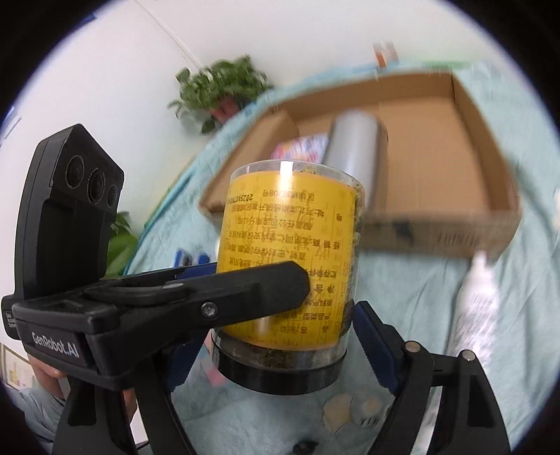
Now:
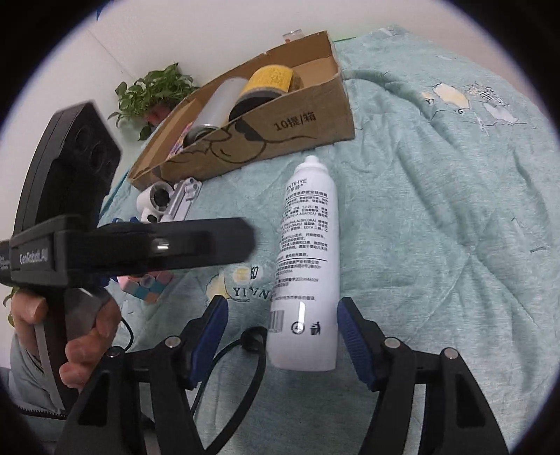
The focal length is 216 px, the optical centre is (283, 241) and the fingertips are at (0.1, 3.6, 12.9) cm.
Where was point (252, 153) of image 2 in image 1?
[392, 246]
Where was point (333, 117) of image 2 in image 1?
[493, 245]
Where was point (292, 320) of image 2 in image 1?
out of view
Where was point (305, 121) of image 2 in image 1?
[469, 242]
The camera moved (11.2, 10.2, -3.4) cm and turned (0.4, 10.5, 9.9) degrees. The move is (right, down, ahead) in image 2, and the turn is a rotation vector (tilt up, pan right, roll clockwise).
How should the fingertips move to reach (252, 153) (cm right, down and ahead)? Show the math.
In image 1: (392, 246)
Lens distortion: too large to triangulate
Depth ~ 25.4 cm
Right of the camera ~ -3.8 cm
Down from the camera ~ -11.2 cm
Offset = (right, down, depth) - fingertips = (-3.8, -11.2, 25.4) - (0.1, 3.6, 12.9) = (-3.9, -14.8, 12.5) cm
If I closed now, would that point be between the fingertips? no
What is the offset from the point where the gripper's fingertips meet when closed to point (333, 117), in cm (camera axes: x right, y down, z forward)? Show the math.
In image 1: (493, 245)
Lens distortion: too large to triangulate
Depth ~ 19.1 cm
Right of the camera ~ 5.2 cm
Down from the camera ~ -12.9 cm
Offset = (right, down, depth) - fingertips = (5.2, -12.9, 19.1) - (0.1, 3.6, 12.9) = (5.1, -16.5, 6.2) cm
If I closed now, would that point be between the fingertips? no
